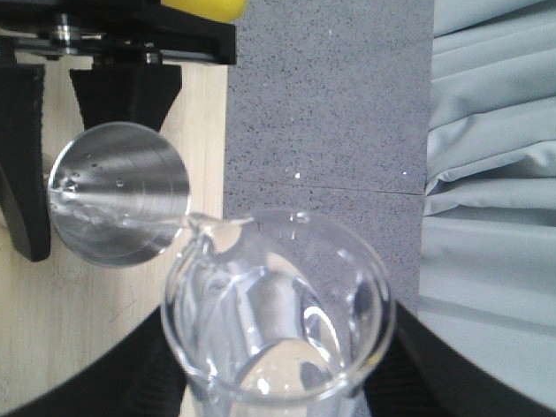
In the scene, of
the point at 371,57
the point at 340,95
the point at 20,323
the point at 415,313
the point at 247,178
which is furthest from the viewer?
the point at 415,313

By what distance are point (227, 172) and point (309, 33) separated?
163mm

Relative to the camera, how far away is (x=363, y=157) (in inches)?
18.58

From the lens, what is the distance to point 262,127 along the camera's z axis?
373 millimetres

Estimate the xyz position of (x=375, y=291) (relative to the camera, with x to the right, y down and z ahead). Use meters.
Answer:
(0.023, 0.020, 0.105)

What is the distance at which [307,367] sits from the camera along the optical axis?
4.87 inches

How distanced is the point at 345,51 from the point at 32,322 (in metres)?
0.362

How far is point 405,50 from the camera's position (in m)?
0.517

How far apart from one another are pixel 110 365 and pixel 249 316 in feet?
0.174

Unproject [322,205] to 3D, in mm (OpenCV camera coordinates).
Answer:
(44, -3, 430)

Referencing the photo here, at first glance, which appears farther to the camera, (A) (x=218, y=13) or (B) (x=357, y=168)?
(B) (x=357, y=168)

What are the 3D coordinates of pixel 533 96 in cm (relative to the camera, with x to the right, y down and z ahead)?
(28.3, -12.4, 47.9)

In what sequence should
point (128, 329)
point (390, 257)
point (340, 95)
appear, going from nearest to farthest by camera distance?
point (128, 329), point (340, 95), point (390, 257)

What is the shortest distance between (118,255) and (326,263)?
68mm

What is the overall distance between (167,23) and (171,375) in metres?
0.125

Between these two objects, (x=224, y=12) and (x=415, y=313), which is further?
(x=415, y=313)

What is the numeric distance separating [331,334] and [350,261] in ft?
0.083

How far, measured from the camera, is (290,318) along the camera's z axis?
129 millimetres

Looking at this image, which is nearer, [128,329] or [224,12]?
[224,12]

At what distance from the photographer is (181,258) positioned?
0.368 ft

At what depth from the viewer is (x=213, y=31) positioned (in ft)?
0.621

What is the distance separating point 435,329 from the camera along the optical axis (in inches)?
22.50

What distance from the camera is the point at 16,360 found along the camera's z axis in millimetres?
241
